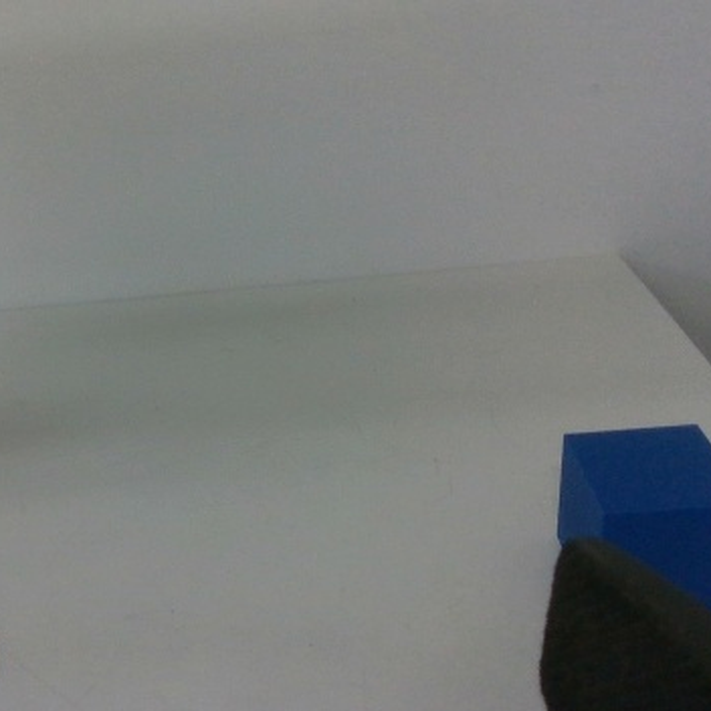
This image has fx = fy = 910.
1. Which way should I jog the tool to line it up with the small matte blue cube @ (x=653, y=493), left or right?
right
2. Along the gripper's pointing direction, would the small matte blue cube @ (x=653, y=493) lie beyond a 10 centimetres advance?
Yes
